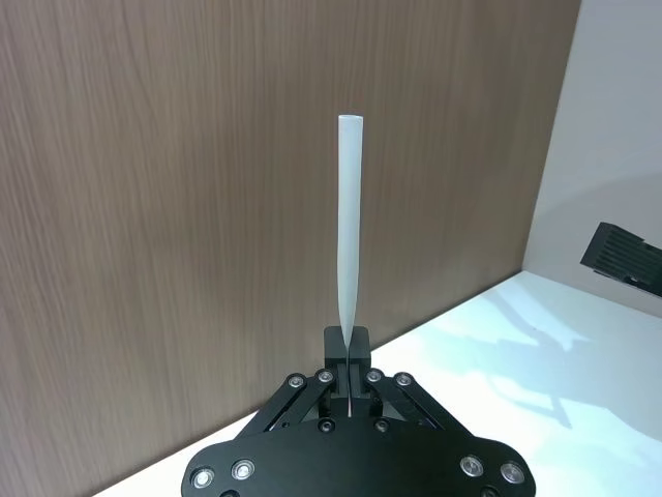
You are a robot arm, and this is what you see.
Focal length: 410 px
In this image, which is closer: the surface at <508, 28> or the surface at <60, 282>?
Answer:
surface at <60, 282>
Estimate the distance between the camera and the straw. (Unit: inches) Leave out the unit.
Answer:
6.0
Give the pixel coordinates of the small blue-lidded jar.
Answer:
not in the image
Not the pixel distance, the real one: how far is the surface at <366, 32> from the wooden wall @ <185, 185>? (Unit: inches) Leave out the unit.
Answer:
8.5
